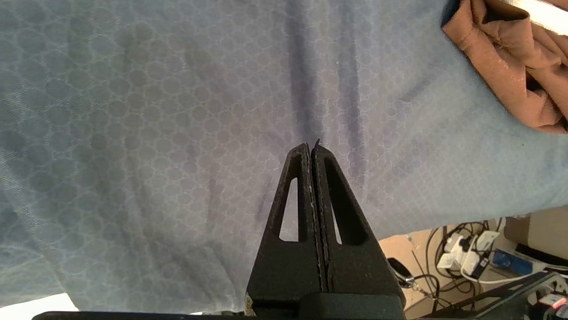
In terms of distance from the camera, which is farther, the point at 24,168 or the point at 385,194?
the point at 385,194

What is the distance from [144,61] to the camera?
12.5 cm

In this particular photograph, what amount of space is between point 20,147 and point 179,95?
62 millimetres

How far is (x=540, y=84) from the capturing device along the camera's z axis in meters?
0.262

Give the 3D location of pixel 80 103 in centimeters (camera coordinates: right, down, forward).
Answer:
(-7.9, -2.4, 11.2)

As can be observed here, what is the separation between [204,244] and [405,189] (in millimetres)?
156

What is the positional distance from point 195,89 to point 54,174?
67mm

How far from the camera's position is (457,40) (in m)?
0.221

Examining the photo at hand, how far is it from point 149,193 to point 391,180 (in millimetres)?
164

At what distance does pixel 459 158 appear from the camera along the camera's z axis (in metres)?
0.251

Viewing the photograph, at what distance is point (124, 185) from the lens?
0.128 metres

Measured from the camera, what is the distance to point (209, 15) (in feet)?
0.453

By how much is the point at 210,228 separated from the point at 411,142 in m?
0.157

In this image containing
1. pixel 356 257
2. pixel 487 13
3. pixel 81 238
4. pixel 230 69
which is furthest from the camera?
pixel 487 13

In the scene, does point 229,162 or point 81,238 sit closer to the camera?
point 81,238

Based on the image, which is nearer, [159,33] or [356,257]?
[356,257]

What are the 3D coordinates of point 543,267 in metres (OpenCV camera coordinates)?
(0.949, 0.377, 1.046)

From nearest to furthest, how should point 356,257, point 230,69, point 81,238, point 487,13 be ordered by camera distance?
point 356,257
point 81,238
point 230,69
point 487,13

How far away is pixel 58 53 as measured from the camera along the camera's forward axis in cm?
10.4

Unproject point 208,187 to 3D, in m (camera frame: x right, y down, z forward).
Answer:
(-0.040, 0.012, 0.156)

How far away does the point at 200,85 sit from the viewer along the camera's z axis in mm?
141

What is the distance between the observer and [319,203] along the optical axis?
0.307 ft

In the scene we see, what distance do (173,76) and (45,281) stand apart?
12.7 centimetres
